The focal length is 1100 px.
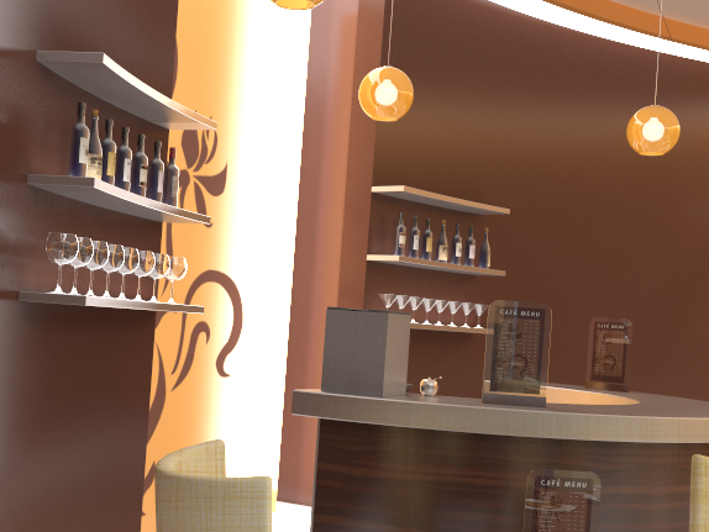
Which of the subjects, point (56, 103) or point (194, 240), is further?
point (194, 240)

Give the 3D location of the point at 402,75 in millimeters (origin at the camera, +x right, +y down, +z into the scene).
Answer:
(249, -1013, 5932)

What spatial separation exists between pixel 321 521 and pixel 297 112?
4.07 meters

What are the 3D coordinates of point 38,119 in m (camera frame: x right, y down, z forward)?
(-1.15, -0.54, 3.95)

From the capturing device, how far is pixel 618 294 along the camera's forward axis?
29.8 feet

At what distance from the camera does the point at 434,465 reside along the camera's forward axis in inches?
165

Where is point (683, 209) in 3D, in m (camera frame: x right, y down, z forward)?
(2.75, -0.47, 9.46)

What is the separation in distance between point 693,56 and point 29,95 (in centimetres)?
724

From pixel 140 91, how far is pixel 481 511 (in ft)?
6.94

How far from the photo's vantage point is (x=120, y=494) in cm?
491

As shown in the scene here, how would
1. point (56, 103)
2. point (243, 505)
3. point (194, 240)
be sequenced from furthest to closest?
point (194, 240) > point (56, 103) > point (243, 505)

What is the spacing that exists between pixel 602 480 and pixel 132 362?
2129mm

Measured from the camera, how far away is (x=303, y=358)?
819cm

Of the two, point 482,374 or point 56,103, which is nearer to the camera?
point 56,103

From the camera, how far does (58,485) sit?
4.32m

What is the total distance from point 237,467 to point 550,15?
14.0 ft

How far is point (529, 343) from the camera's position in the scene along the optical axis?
14.5 ft

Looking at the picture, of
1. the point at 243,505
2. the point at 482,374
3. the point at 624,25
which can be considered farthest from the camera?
the point at 624,25

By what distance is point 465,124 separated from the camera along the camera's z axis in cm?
799

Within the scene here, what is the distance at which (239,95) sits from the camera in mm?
7122

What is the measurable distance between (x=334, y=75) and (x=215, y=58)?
5.13 feet

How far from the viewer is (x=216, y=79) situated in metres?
6.89

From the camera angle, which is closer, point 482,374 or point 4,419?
point 4,419
